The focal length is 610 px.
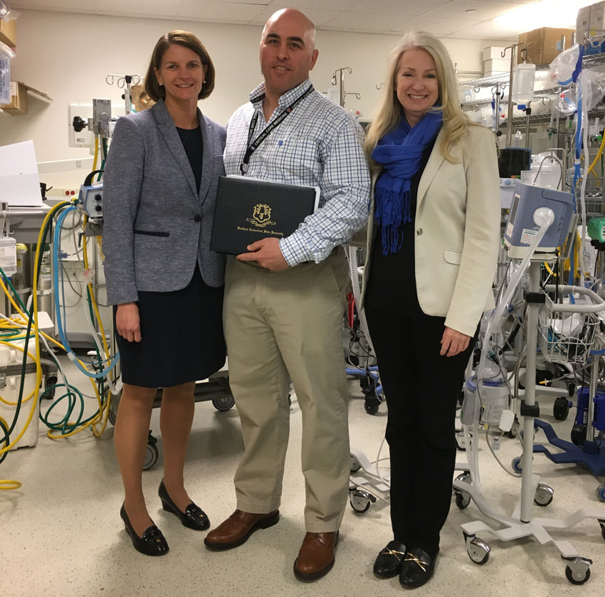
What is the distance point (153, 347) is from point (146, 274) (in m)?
0.22

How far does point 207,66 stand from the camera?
1.88m

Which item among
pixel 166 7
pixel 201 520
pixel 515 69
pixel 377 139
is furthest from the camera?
pixel 166 7

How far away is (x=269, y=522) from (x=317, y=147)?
1.27m

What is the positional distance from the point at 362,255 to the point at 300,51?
2.30 m

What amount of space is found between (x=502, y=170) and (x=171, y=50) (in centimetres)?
146

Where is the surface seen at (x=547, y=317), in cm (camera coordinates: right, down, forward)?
(84, 7, 211)

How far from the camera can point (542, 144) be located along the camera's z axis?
5188 millimetres

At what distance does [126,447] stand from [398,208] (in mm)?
1102

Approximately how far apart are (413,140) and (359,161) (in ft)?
0.51

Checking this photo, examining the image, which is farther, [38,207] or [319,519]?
[38,207]

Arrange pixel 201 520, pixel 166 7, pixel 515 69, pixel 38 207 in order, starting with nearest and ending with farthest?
1. pixel 201 520
2. pixel 38 207
3. pixel 515 69
4. pixel 166 7

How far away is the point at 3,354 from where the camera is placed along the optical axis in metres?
2.69

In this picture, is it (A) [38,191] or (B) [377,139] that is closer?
(B) [377,139]

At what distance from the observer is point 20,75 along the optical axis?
5359mm

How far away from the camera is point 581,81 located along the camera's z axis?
2.73 metres

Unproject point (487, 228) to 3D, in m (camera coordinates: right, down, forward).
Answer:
(0.47, -0.18, 1.57)

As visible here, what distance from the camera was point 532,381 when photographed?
6.39ft

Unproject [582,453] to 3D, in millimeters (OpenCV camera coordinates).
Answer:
(1194, 661, 2615)

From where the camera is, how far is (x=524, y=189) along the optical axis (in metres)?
1.79

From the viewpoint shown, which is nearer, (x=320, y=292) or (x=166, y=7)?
(x=320, y=292)

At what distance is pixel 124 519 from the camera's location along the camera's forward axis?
201 centimetres

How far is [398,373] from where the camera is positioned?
1.77 metres
